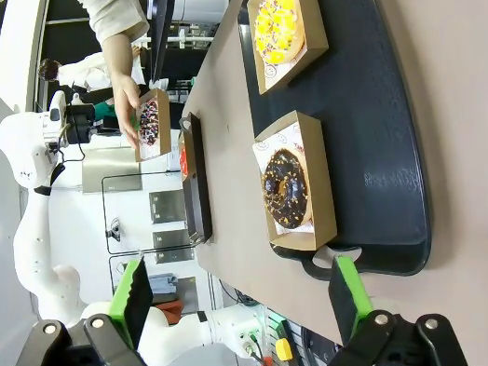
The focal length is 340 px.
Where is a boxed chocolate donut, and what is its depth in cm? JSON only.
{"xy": [290, 154], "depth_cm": 35.9}
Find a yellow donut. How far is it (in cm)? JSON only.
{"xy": [277, 26], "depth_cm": 35.6}
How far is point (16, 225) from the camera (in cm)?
327.0
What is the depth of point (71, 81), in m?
2.22
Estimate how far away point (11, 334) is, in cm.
253.8
